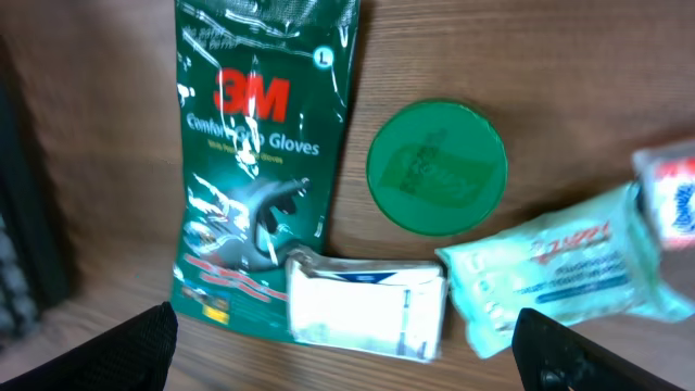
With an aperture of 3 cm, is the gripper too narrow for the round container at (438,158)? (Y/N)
Y
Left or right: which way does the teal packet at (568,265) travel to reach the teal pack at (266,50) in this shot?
left
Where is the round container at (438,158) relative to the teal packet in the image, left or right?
left
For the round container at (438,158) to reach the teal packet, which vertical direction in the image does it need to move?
down
